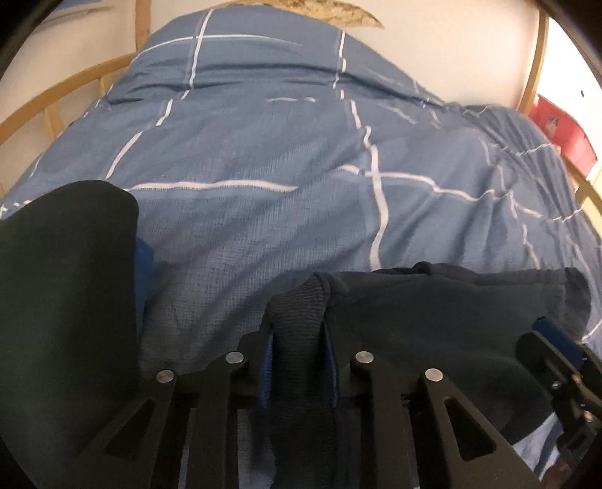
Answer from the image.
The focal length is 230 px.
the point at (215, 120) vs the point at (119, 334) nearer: The point at (119, 334)
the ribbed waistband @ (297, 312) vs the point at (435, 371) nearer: The point at (435, 371)
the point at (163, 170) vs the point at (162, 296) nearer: The point at (162, 296)
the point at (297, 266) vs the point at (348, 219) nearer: The point at (297, 266)
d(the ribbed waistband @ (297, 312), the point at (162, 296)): 9.3 centimetres
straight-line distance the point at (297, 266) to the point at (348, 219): 6.1 centimetres
